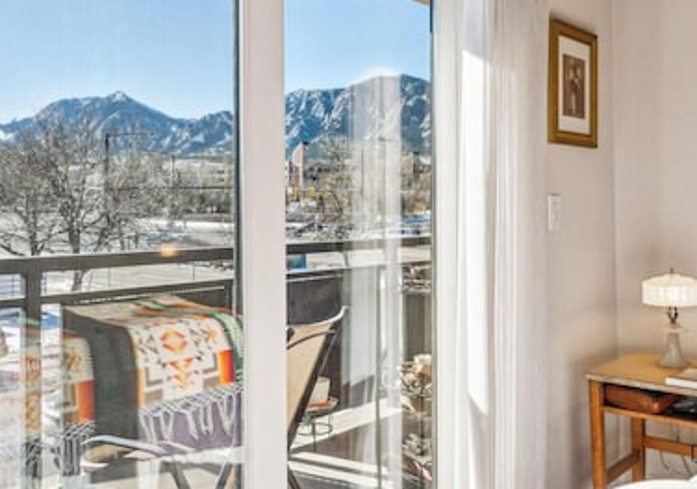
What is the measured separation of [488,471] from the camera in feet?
7.26

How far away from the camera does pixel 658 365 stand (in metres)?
2.73

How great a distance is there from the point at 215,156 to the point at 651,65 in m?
2.05

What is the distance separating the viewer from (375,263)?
2214 millimetres

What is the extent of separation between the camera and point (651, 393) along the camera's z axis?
2622 mm

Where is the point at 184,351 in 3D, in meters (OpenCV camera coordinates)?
(-0.36, 0.24, 1.68)

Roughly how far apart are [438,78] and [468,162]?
33cm

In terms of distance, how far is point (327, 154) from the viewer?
206 centimetres

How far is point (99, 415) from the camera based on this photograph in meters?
1.55

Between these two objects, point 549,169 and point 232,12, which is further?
point 549,169

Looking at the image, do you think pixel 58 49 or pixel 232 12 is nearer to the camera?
pixel 58 49

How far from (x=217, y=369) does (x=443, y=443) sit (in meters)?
0.97

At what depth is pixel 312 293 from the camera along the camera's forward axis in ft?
6.67

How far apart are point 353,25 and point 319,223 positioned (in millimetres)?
595

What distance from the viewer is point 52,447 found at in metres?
1.48

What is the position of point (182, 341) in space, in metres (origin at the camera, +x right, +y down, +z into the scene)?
(-0.37, 0.22, 1.68)

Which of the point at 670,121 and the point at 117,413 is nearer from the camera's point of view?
the point at 117,413

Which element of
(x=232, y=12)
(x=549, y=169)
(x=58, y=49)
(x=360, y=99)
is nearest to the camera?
(x=58, y=49)

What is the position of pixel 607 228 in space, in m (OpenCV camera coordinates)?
(1.07, -0.07, 3.01)

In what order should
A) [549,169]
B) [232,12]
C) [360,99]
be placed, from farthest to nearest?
1. [549,169]
2. [360,99]
3. [232,12]

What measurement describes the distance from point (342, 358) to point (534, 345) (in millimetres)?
647

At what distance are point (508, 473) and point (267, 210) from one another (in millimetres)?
1133

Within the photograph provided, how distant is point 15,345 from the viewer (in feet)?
4.66
